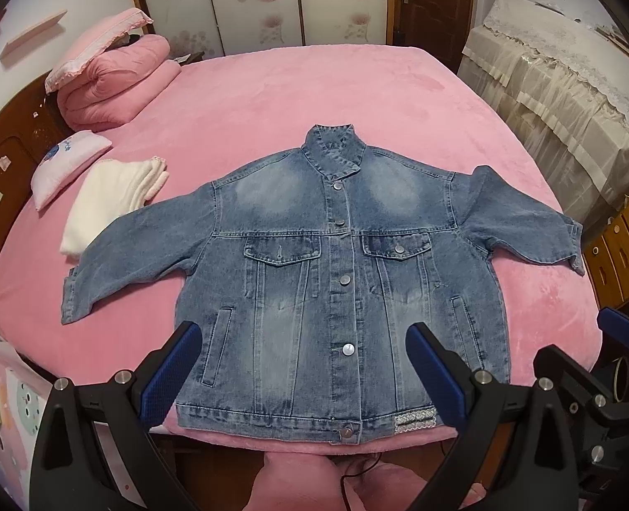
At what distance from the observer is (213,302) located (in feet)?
1.33

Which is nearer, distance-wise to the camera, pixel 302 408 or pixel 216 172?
pixel 302 408

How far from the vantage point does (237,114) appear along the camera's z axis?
2.487 feet

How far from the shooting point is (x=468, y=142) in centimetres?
65.0

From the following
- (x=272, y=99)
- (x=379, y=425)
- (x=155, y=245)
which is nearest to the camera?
(x=379, y=425)

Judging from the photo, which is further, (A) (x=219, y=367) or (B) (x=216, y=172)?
(B) (x=216, y=172)

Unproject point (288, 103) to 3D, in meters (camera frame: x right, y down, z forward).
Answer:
(-0.089, -0.534, 0.776)

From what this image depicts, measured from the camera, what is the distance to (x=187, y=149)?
2.181 feet

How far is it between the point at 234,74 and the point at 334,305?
4.057 feet

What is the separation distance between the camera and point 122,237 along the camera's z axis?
0.45 meters

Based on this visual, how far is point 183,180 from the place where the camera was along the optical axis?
0.58m

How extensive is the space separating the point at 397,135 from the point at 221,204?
20.58 inches

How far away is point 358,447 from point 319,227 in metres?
0.39

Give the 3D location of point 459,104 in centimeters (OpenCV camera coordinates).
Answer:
(60.2, -62.1, 78.5)

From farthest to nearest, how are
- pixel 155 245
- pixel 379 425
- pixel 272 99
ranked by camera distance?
pixel 272 99, pixel 155 245, pixel 379 425

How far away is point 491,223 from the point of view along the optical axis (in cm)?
46.6

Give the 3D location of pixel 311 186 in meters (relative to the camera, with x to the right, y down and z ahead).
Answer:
(-0.007, -0.150, 0.539)

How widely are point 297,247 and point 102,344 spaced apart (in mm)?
456

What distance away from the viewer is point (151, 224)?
48.0cm

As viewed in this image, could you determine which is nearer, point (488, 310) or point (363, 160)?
point (488, 310)

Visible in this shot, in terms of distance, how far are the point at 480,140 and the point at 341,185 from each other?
1.879 feet

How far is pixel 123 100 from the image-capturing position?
782mm

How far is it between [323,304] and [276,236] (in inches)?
6.29
